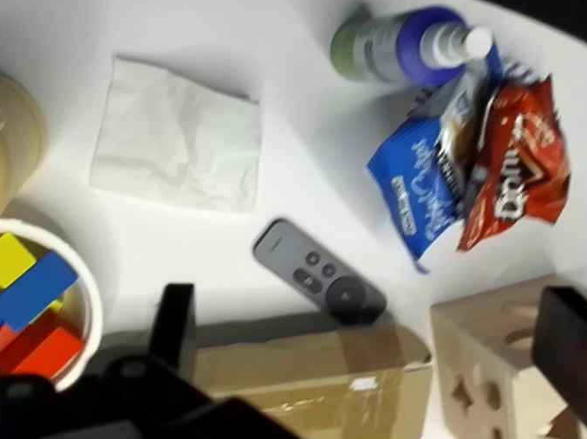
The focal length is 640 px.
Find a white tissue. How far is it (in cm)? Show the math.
Position in the image: (177, 137)
Edge pixels: (101, 121), (260, 155)
Span in pixels = √((260 - 101)² + (155 - 121)²) = 163 px
Real span ≈ 13.1 cm
Depth = focal length × real span / span in pixels = 640 × 13.1 / 163 = 51.4 cm
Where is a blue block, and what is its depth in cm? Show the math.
Position in the image: (34, 292)
Edge pixels: (1, 320), (67, 263)
Span in pixels = √((67 - 1)² + (320 - 263)²) = 87 px
Real span ≈ 6.1 cm
Depth = focal length × real span / span in pixels = 640 × 6.1 / 87 = 44.9 cm
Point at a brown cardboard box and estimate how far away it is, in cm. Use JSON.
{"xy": [306, 374], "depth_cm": 52.3}
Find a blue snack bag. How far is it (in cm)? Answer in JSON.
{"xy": [419, 171], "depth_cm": 48.1}
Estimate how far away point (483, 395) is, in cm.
55.4
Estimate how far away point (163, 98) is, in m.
0.51
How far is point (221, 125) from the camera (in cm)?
50.3
